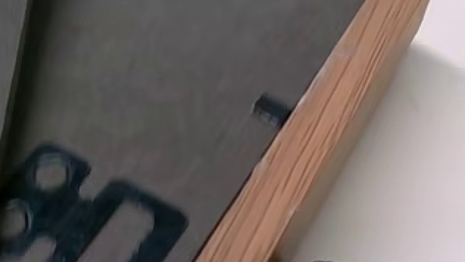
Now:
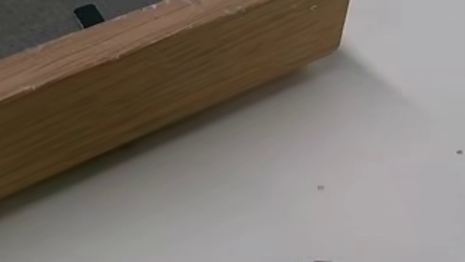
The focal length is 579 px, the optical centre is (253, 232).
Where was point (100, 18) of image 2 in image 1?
moved
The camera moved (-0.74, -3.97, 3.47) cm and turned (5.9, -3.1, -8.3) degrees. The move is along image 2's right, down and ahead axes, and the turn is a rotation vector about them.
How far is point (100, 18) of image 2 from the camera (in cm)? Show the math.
Match in image 1: it moved, so can't triangulate
Depth: about 11.4 cm
